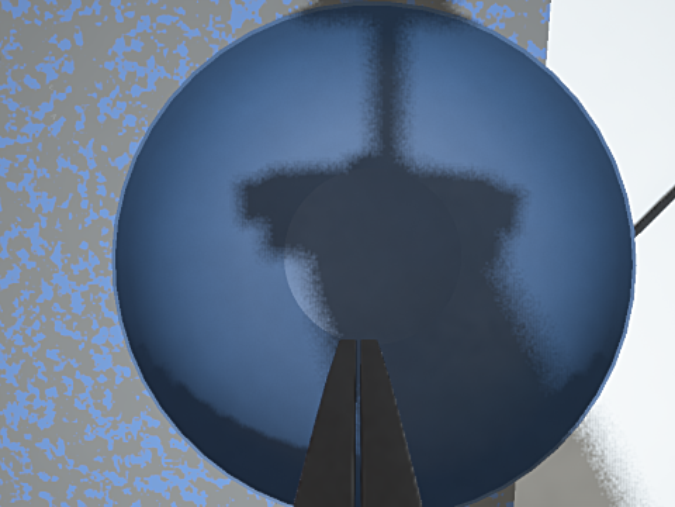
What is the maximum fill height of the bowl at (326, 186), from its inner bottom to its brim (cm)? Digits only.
7.2

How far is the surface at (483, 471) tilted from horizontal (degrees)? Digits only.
82

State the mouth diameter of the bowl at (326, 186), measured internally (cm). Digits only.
22.5

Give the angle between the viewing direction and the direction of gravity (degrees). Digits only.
8

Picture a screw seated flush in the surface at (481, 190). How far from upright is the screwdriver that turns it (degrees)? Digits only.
28

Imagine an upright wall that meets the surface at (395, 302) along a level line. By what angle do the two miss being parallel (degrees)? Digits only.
90

